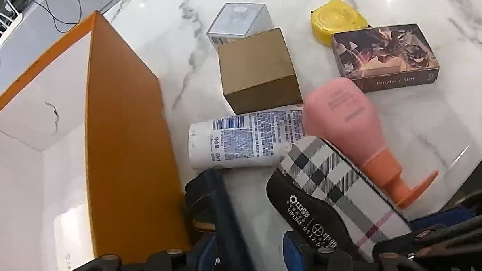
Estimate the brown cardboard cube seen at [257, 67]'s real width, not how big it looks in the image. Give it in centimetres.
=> 5.6cm
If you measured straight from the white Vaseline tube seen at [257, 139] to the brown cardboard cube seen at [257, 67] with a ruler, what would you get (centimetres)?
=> 5.5cm
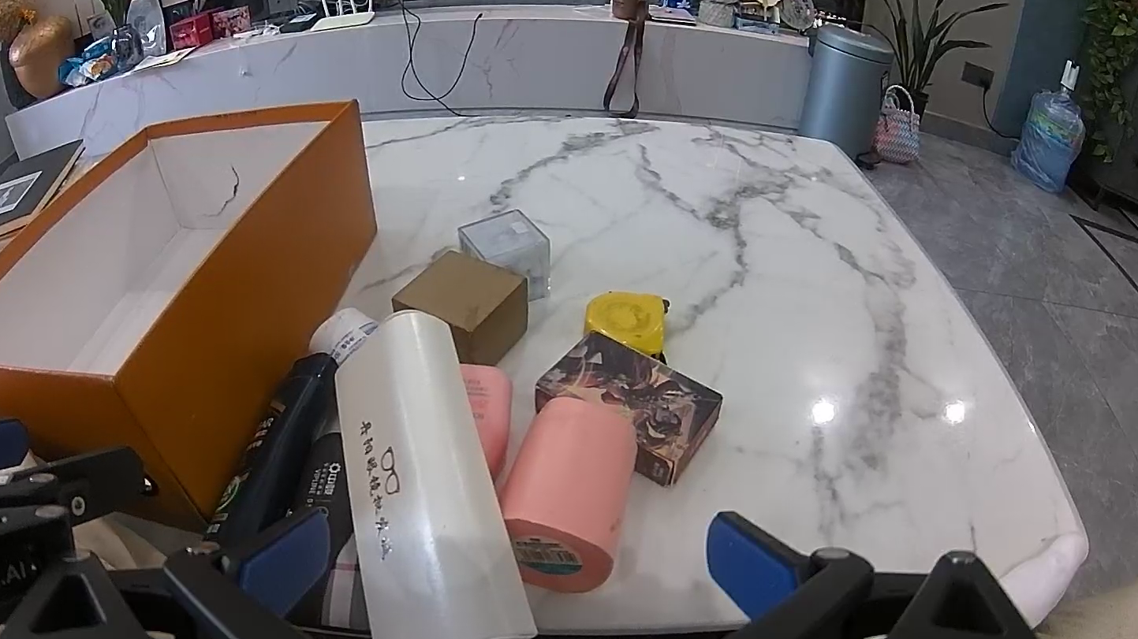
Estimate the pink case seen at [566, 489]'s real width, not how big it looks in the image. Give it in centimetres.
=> 4.9cm
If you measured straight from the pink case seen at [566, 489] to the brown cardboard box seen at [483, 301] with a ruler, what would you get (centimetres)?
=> 13.3cm
